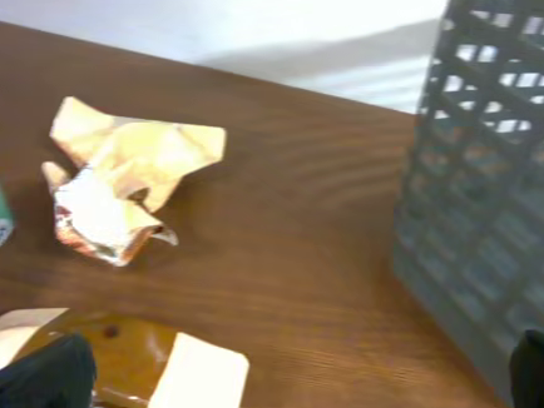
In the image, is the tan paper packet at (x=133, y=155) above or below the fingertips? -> above
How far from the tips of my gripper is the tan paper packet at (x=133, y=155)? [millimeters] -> 273
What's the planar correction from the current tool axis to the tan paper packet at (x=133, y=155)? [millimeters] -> 141 to the left, 27 down
